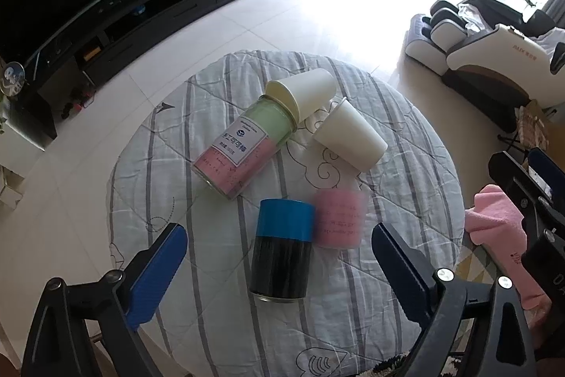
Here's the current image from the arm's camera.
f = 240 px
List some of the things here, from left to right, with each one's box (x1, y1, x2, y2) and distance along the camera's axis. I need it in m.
1. white paper cup: [265, 68, 337, 124]; 0.315 m
2. pink cup: [313, 188, 368, 249]; 0.264 m
3. white paper cup: [314, 98, 388, 172]; 0.302 m

